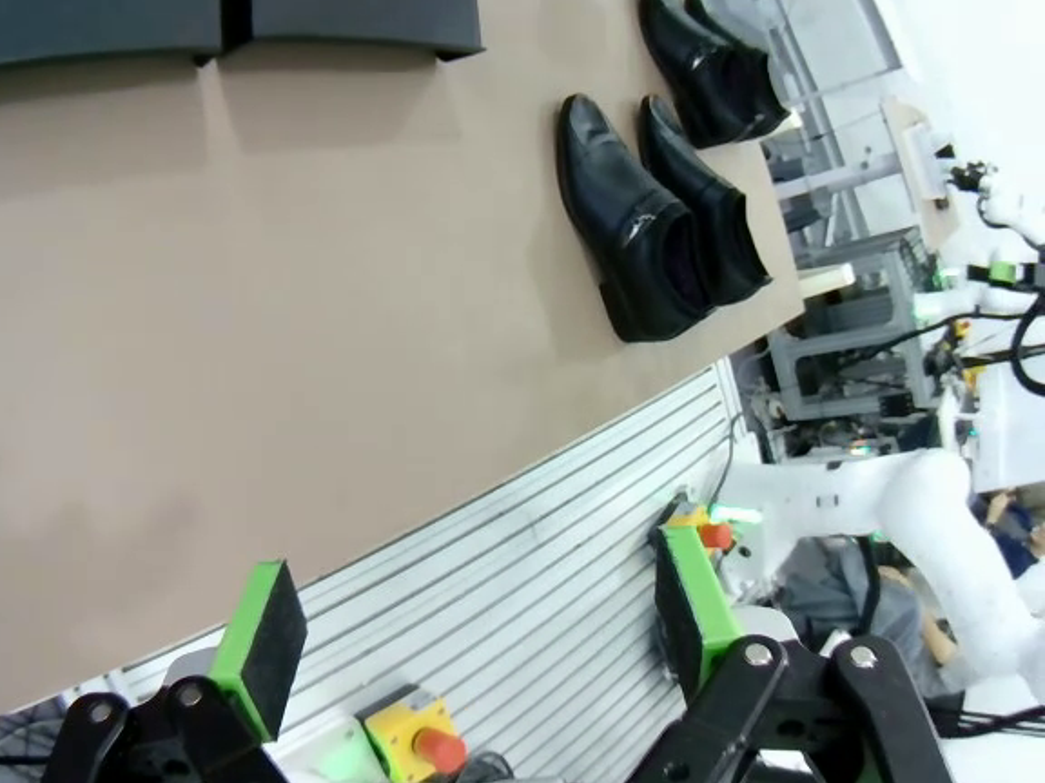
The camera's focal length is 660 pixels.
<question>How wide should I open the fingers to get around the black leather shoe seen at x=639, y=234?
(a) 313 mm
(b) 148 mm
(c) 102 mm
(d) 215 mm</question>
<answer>c</answer>
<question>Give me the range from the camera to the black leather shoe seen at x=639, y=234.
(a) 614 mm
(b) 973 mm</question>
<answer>a</answer>
